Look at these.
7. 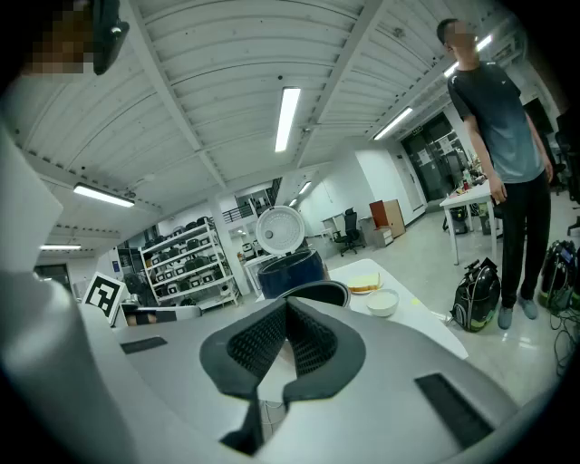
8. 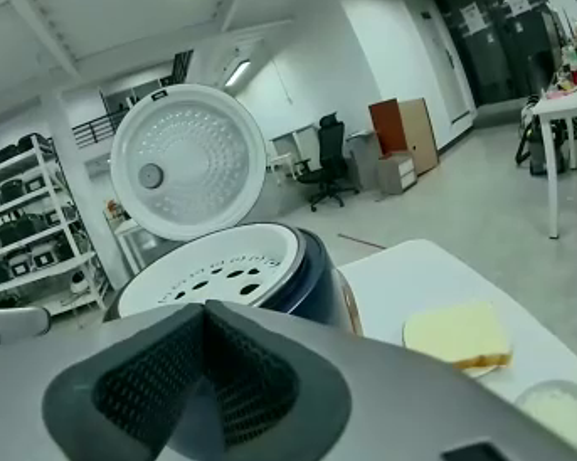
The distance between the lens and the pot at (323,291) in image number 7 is 0.4 m.
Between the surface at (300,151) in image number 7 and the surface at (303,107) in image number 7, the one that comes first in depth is the surface at (303,107) in image number 7.
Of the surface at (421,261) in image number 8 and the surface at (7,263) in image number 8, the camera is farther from the surface at (7,263) in image number 8.
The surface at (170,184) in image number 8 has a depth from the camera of 0.4 m.
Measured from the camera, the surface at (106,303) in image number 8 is 2.3 m away.
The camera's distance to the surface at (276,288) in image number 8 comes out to 0.2 m.
